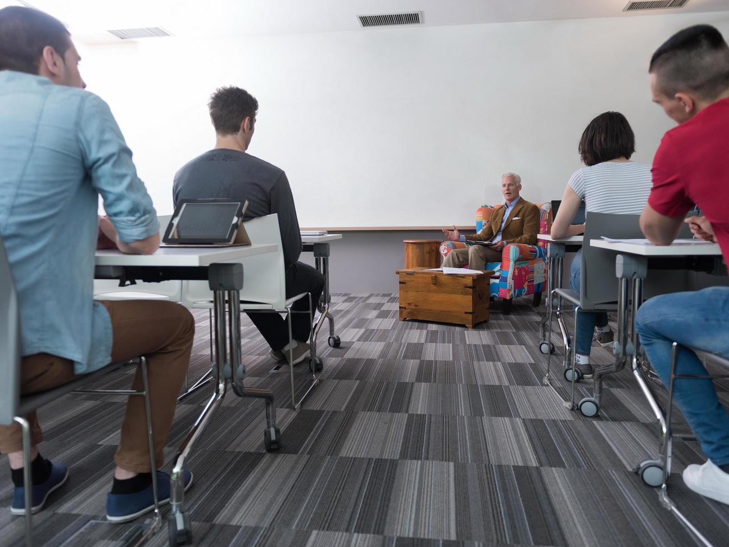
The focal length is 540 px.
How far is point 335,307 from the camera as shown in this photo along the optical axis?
16.2ft

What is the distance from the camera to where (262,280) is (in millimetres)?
2077

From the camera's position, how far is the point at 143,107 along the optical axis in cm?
601

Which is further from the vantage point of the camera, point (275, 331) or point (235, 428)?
point (275, 331)

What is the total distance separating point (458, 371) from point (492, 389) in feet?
1.08

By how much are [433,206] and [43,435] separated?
430 cm

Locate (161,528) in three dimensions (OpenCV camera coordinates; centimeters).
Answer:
(-51, 63, 135)

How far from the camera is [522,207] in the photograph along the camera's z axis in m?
4.68

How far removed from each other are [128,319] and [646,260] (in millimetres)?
1398

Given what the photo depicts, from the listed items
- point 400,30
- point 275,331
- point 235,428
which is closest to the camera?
point 235,428

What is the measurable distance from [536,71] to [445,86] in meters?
0.91

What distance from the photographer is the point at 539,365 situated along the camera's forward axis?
2.86 meters

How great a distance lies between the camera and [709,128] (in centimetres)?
112

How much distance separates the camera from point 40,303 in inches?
41.2

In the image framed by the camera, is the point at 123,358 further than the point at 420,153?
No

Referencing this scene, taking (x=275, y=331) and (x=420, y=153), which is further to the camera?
(x=420, y=153)

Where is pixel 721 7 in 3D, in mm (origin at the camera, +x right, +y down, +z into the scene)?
(3371, -2515, 5040)

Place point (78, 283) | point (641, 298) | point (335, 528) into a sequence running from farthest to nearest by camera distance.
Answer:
point (641, 298) > point (335, 528) > point (78, 283)

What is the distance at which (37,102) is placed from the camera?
1.07 metres

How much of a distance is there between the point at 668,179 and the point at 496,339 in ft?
7.90

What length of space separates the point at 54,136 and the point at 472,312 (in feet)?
10.5

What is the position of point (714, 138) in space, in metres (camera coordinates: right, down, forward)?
(0.73, -0.28, 1.11)

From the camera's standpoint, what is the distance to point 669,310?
4.36 feet
